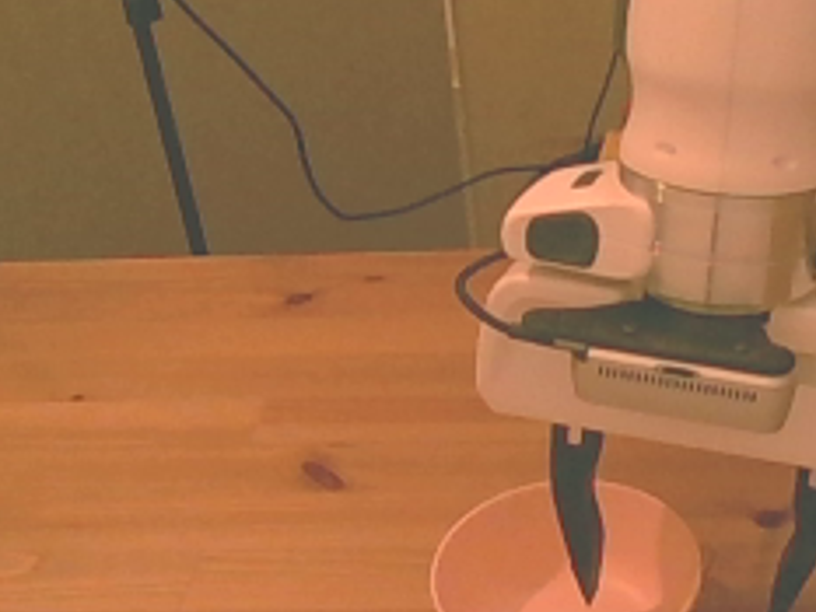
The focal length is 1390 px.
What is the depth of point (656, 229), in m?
0.54
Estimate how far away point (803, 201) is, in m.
0.54
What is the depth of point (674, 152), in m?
0.53
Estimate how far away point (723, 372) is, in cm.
58.5
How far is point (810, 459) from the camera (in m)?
0.60
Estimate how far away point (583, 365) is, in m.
0.60
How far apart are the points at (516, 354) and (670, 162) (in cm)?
12.3
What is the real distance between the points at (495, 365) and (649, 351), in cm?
7.0
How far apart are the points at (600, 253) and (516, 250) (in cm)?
3.7
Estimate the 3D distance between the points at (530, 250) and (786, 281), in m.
0.10
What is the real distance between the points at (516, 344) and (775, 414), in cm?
11.6
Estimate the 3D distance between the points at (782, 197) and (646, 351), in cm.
9.7
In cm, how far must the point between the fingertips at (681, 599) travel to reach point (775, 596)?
5.0
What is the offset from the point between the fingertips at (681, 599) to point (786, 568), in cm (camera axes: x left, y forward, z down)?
-4.5, -3.5, -2.0
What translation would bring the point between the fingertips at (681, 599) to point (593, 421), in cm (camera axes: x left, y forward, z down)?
4.1, -3.8, -8.6
